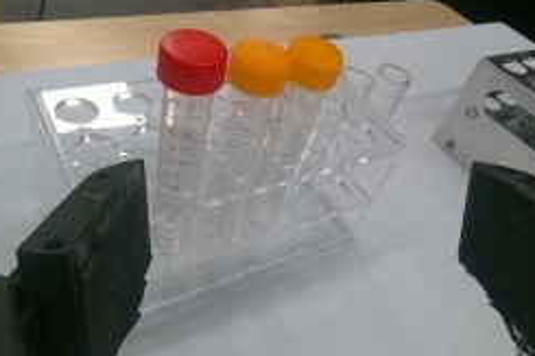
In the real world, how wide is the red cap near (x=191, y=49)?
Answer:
2.0 cm.
